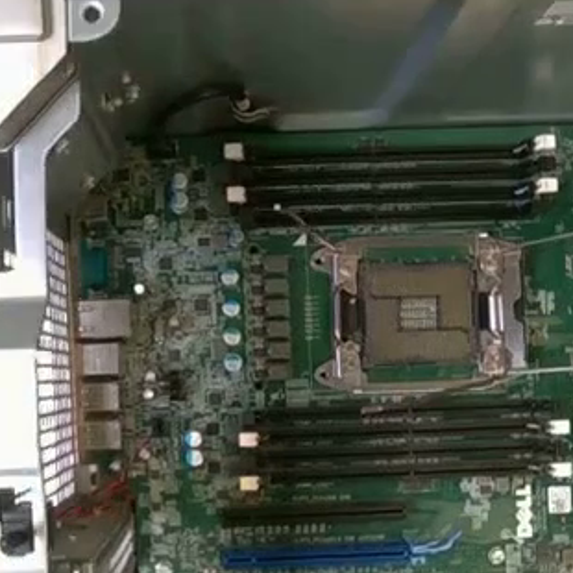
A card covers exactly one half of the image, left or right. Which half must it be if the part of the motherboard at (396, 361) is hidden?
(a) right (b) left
(a)
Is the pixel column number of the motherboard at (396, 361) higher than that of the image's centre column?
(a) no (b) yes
(b)
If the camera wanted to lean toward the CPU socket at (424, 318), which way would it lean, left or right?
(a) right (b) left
(a)
